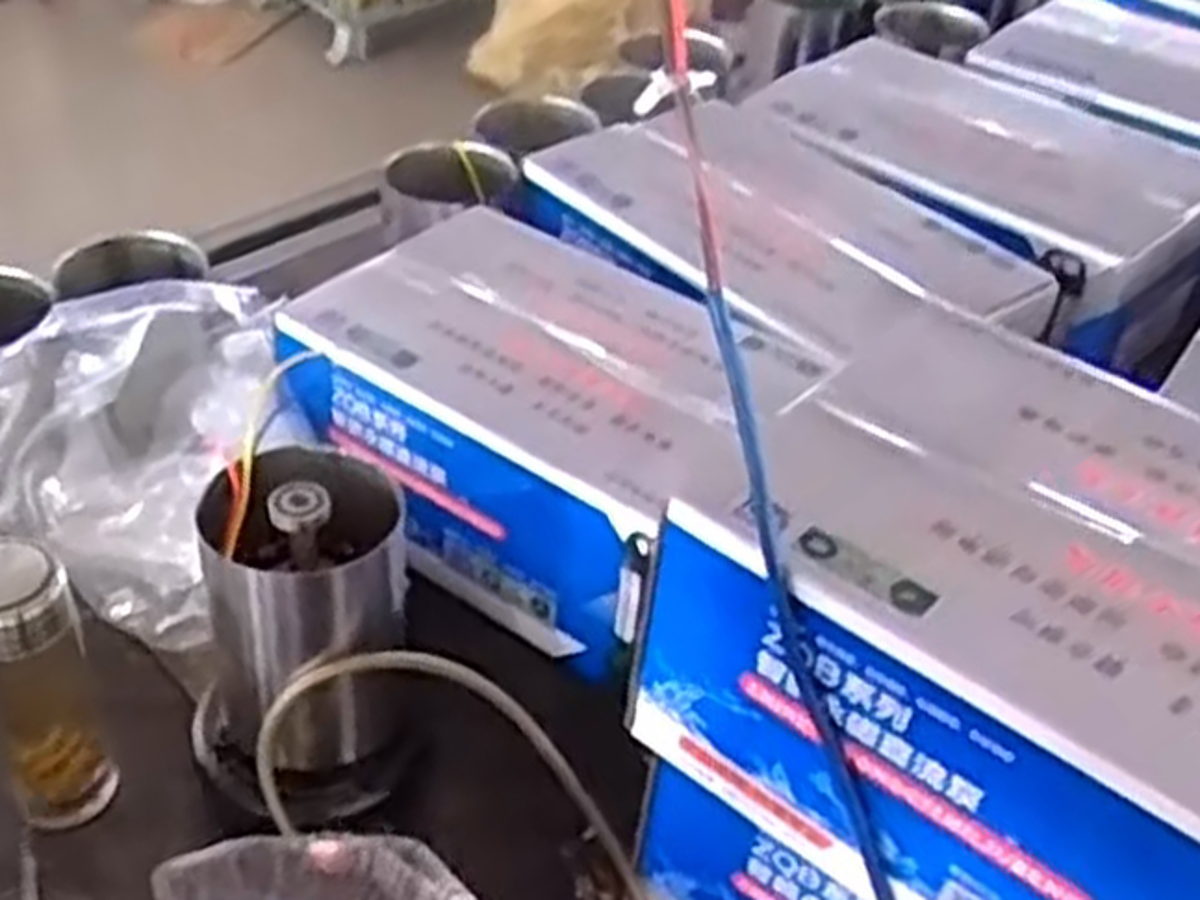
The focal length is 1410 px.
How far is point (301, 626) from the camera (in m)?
0.824
